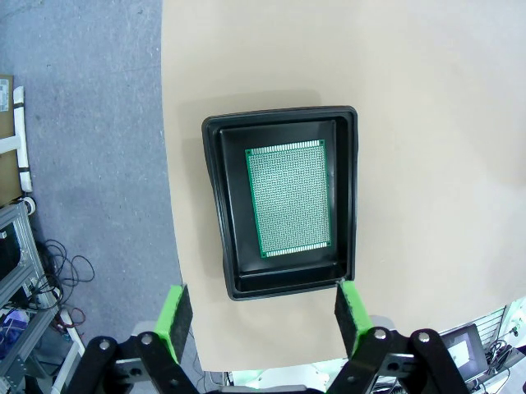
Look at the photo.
i wonder if the black ESD tray is wider than 8in
[1] Yes
[2] No
=> 2
Please tell me the depth of the black ESD tray as seen from the camera.
[1] 23in
[2] 7in
[3] 13in
[4] 4in
=> 3
